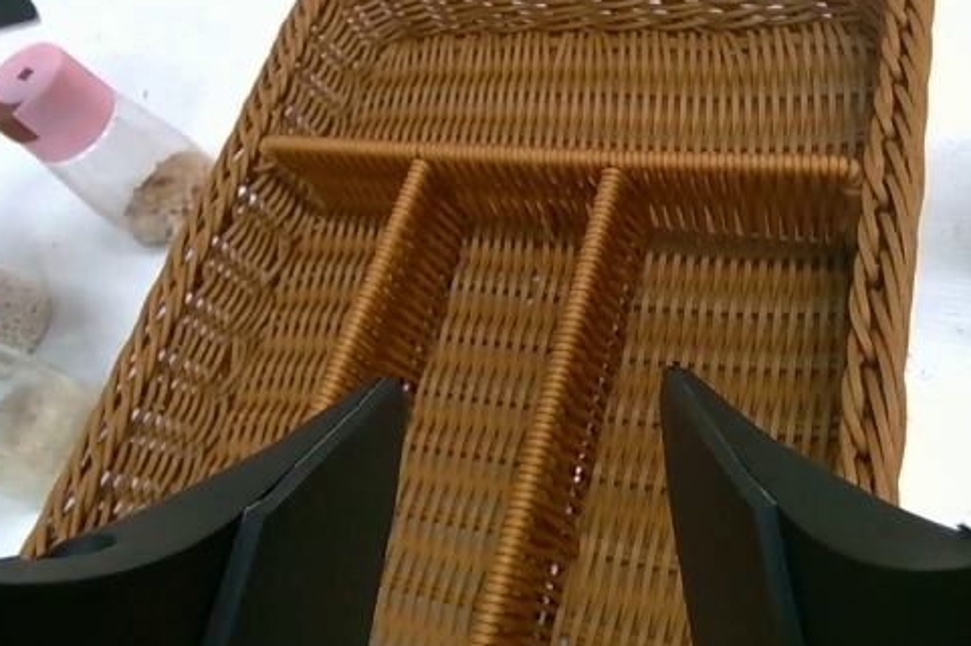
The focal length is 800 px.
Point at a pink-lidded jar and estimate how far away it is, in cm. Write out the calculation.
Position in the image: (134, 168)
Edge pixels: (64, 182), (124, 96)
Apparent span = √((124 − 64)² + (182 − 96)²) = 105 px
Real span ≈ 5.1 cm
Depth = focal length × real span / apparent span = 800 × 5.1 / 105 = 38.9 cm
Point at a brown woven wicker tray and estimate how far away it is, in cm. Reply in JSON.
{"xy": [542, 164], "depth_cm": 30.3}
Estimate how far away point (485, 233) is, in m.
0.36
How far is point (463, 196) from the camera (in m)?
0.34
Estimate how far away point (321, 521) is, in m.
0.10
